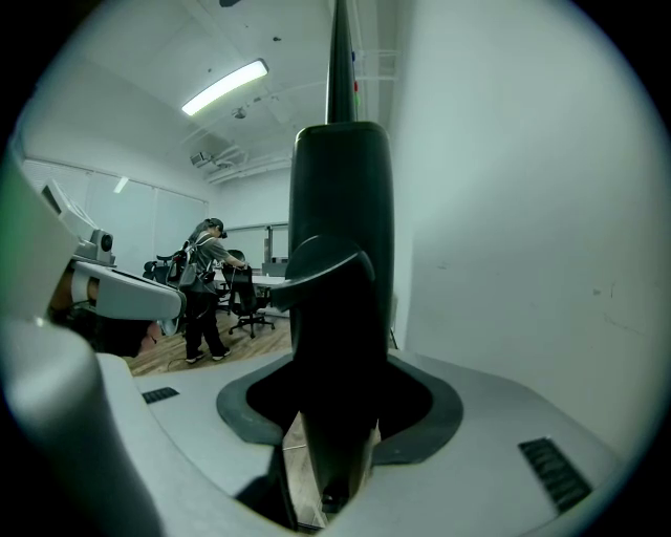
Q: Next: the spot at pixel (446,210) or the spot at pixel (250,193), which is closer to the camera?
[A] the spot at pixel (446,210)
[B] the spot at pixel (250,193)
A: [A] the spot at pixel (446,210)
Q: For this image, is the camera closer to the spot at pixel (258,137) or not, when compared with the spot at pixel (463,200)?
[A] Yes
[B] No
A: [B] No
Q: Which one is closer to the lens, the spot at pixel (449,184) or the spot at pixel (472,180), in this image?
[A] the spot at pixel (472,180)
[B] the spot at pixel (449,184)
A: [A] the spot at pixel (472,180)
